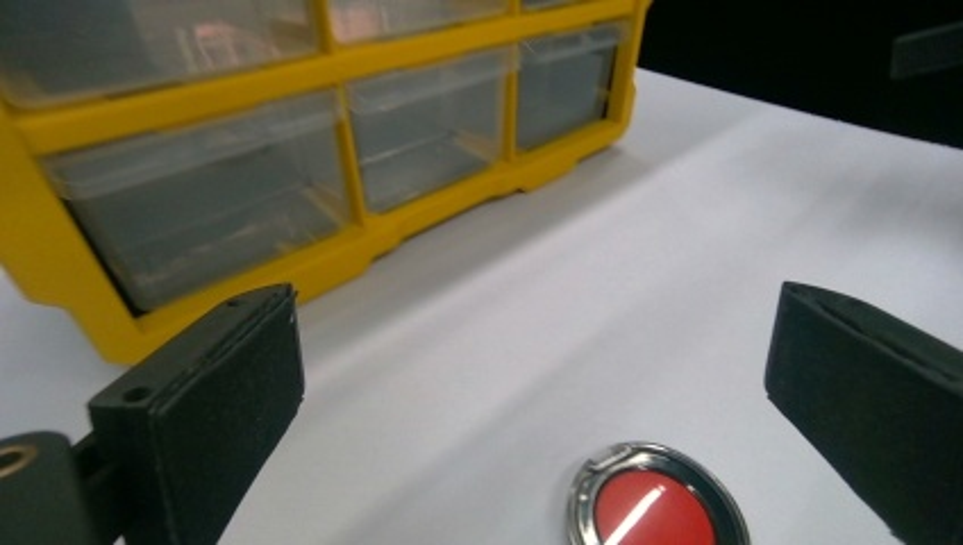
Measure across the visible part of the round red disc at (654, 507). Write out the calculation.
True size ≈ 3.9 cm
Endpoints: (596, 507), (702, 507)
Apparent size = 702 - 596 = 106 px
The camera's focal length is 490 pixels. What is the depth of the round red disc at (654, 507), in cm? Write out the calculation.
Depth = focal length * true size / apparent size = 490 * 3.9 / 106 = 18.0 cm
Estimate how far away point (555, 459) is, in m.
0.20
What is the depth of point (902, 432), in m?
0.07
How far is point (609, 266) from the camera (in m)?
0.30
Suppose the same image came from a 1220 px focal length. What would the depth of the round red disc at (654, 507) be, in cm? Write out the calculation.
Depth = focal length * true size / apparent size = 1220 * 3.9 / 106 = 44.9 cm
